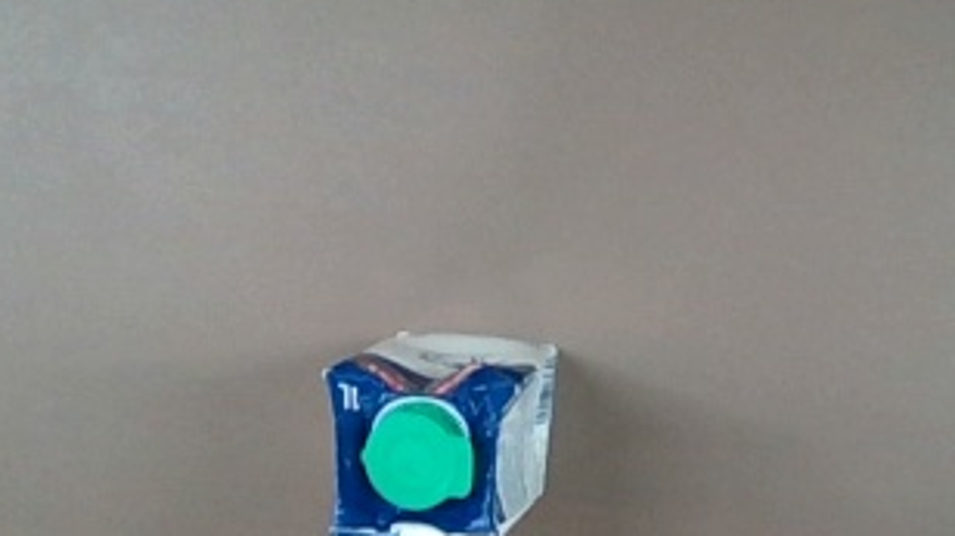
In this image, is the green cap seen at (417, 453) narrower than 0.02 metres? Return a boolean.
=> False
